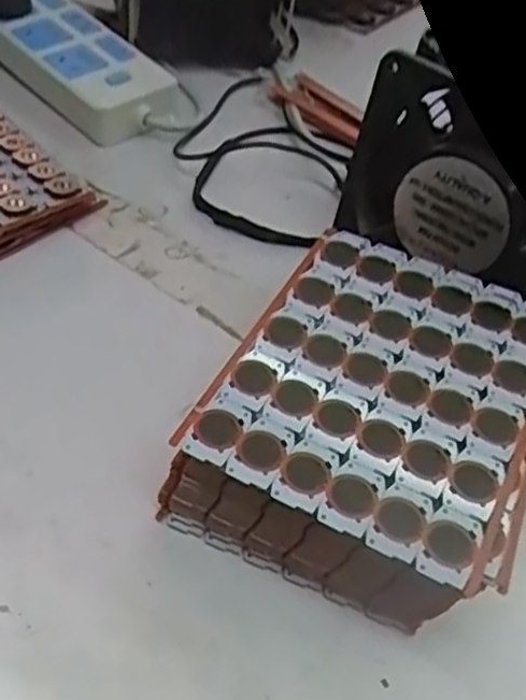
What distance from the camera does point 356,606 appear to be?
0.922 feet

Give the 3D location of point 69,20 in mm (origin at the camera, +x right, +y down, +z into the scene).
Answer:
(-138, -229, 515)

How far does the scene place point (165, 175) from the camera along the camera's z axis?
46.3cm

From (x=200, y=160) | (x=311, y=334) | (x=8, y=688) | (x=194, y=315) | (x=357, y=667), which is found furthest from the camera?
(x=200, y=160)

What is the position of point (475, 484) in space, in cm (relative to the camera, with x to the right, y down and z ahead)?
(7.7, 5.0, 26.0)

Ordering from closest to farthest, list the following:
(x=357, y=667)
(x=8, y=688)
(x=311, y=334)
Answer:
1. (x=8, y=688)
2. (x=357, y=667)
3. (x=311, y=334)

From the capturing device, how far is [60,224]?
413 mm

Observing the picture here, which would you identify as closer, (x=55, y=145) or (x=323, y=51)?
(x=55, y=145)

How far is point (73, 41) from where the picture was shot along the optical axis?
49.8 cm

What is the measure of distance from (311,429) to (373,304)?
0.078 m

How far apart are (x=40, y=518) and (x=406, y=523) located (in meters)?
0.153

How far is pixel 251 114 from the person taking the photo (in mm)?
521

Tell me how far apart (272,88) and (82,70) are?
137 mm

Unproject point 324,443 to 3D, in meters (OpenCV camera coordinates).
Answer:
(0.023, 0.036, 0.263)

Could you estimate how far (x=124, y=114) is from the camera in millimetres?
474

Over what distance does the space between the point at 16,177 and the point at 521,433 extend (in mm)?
310

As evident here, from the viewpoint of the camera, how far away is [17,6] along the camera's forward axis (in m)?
0.517

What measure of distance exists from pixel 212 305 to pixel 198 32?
24.4 centimetres

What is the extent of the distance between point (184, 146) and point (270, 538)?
0.963ft

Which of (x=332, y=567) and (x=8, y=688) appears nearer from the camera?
(x=8, y=688)

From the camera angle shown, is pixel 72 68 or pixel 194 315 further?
pixel 72 68

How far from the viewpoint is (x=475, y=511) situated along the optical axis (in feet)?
0.825

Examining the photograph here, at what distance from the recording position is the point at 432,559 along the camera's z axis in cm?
23.5
